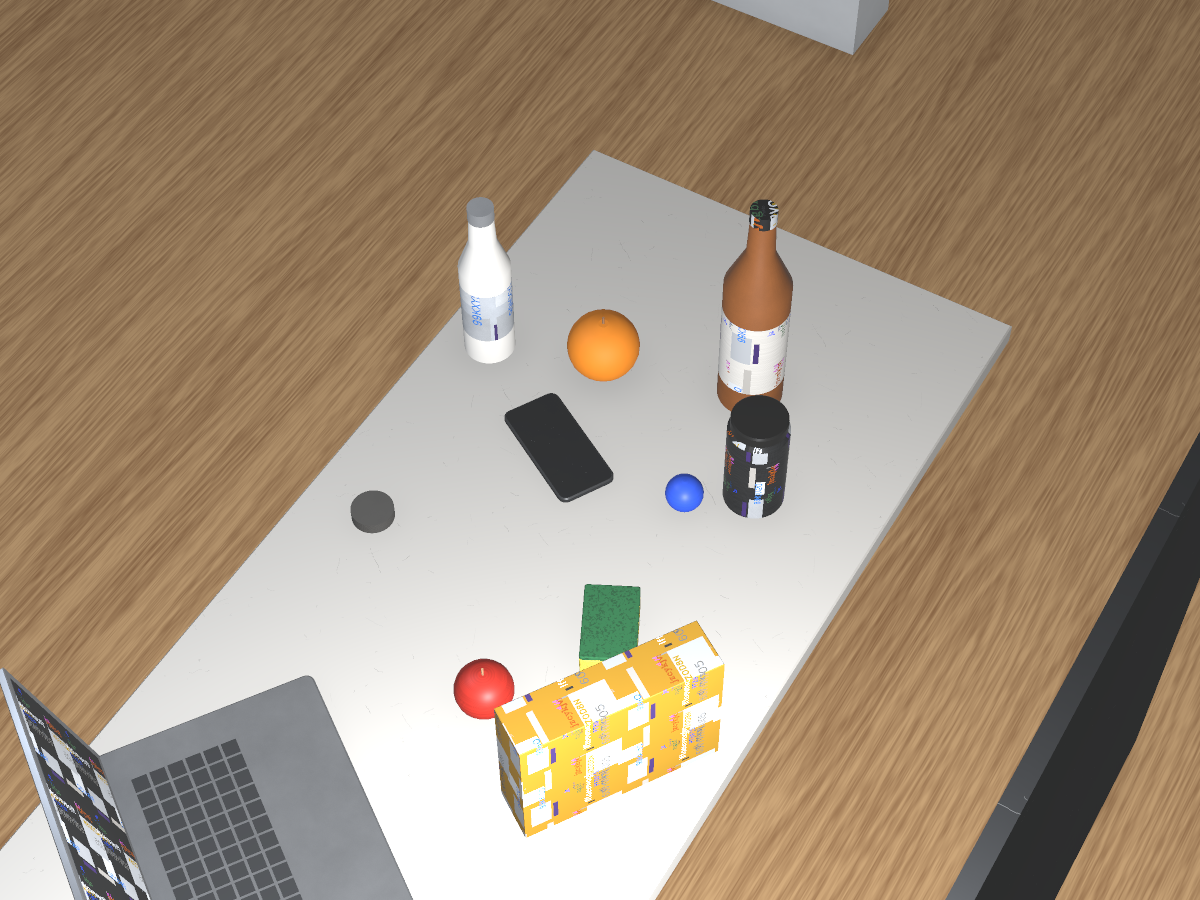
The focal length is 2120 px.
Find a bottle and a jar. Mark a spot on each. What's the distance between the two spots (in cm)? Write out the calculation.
Bottle: pixel (485, 288), depth ≈ 237.7 cm
Jar: pixel (756, 456), depth ≈ 224.7 cm
Gap in the image plane ≈ 34.9 cm
Depth gap = 237.7 − 224.7 = 13.0 cm
Total distance = √(gap in the image plane² + depth gap²) = √(34.9² + 13.0²) = 37.2 cm
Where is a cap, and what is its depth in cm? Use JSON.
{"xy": [372, 511], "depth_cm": 233.5}
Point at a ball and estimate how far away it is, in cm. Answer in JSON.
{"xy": [684, 492], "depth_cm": 231.8}
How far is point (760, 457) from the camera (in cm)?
224.8
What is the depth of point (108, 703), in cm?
304.6
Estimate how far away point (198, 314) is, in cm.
349.4
